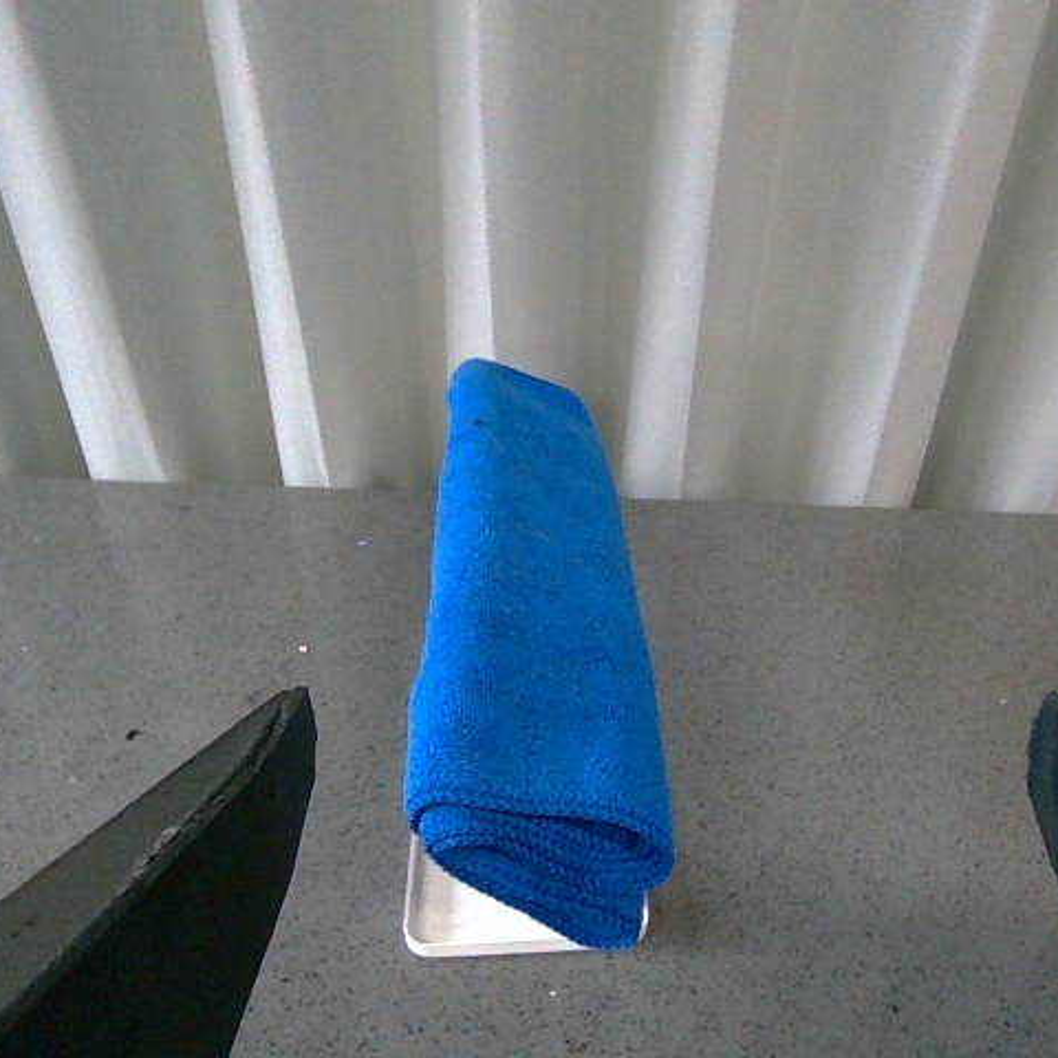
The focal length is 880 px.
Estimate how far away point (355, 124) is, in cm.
59.1
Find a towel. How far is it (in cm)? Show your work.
Location: (536, 640)
Edges: (422, 657), (649, 657)
Apparent size = 649 - 422 = 227 px
Actual size ≈ 9.4 cm
Distance = focal length × actual size / apparent size = 880 × 9.4 / 227 = 36.4 cm
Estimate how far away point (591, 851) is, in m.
0.310
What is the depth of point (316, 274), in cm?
62.2
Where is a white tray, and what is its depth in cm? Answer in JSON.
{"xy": [441, 922], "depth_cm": 38.6}
